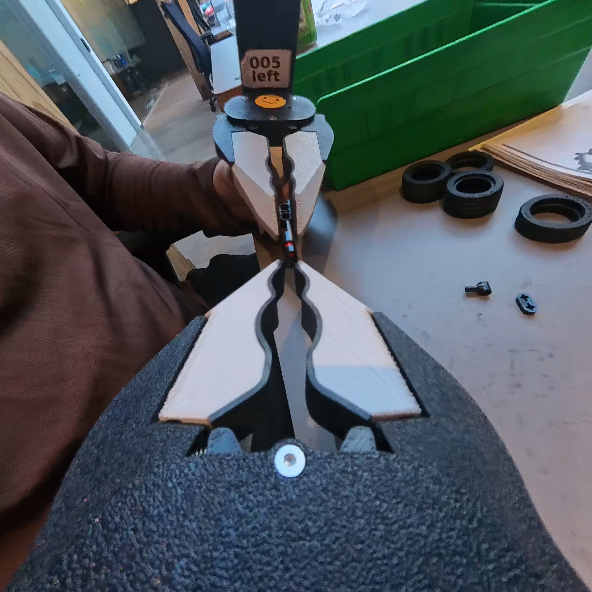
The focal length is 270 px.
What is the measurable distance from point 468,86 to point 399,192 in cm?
11.1

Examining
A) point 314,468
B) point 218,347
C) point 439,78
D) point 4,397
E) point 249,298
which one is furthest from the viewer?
point 439,78

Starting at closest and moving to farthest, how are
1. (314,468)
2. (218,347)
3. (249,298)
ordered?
1. (314,468)
2. (218,347)
3. (249,298)

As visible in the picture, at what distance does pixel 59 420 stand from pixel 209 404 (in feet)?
0.644

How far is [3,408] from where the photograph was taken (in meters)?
0.168

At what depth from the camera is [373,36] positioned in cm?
36.5

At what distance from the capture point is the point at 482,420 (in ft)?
0.211

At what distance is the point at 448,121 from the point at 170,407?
1.176 ft

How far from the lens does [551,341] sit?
0.537 feet

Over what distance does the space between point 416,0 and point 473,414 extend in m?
0.809

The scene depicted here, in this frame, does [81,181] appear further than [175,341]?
Yes

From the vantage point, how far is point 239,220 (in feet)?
1.005

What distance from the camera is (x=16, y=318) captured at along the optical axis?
7.46 inches

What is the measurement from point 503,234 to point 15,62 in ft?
3.024

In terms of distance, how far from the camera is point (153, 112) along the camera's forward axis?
185.27 inches

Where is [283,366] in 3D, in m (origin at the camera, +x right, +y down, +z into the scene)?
(-0.010, 0.054, 0.205)

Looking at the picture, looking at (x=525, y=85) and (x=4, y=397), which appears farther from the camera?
(x=525, y=85)

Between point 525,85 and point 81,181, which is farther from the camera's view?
point 81,181

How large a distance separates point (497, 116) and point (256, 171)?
29.5 cm

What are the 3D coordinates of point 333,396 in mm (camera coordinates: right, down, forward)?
(9, 26, 69)

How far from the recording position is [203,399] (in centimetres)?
6.7

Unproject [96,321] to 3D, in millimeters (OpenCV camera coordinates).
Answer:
(-173, 22, 228)

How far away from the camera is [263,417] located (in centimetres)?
7.4
